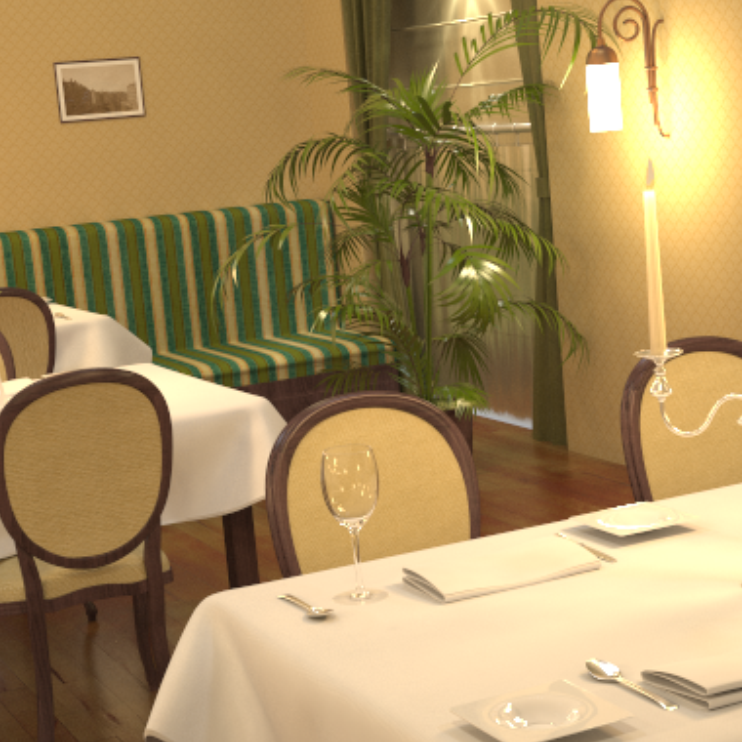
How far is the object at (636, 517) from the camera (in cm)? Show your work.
Opposite edges: (570, 522), (687, 521)
Real size ≈ 19.5 cm
Size in pixels = √((687 - 570)² + (522 - 521)²) = 117 px
Focal length ≈ 1730 px
Distance = focal length × real size / size in pixels = 1730 × 19.5 / 117 = 288.3 cm
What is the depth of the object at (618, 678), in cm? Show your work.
Opposite edges: (585, 665), (676, 706)
Real size ≈ 12.2 cm
Size in pixels = √((676 - 585)² + (706 - 665)²) = 100 px
Distance = focal length × real size / size in pixels = 1730 × 12.2 / 100 = 211.1 cm
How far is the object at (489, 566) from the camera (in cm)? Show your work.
Opposite edges: (406, 582), (583, 546)
Real size ≈ 27.7 cm
Size in pixels = √((583 - 406)² + (582 - 546)²) = 181 px
Distance = focal length × real size / size in pixels = 1730 × 27.7 / 181 = 264.8 cm
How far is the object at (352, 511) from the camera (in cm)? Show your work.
Opposite edges: (347, 445), (358, 602)
Real size ≈ 23.6 cm
Size in pixels = √((358 - 347)² + (602 - 445)²) = 157 px
Distance = focal length × real size / size in pixels = 1730 × 23.6 / 157 = 260.1 cm
